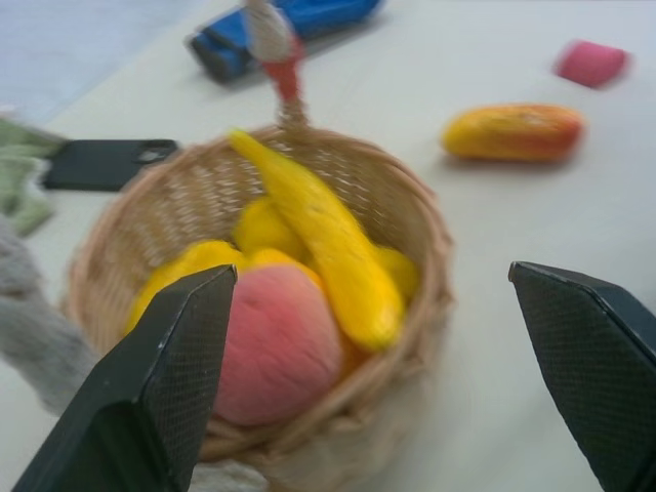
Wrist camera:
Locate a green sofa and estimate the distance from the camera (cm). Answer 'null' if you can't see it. null
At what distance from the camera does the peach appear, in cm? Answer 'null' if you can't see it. Around 15.8 centimeters
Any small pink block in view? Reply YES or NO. YES
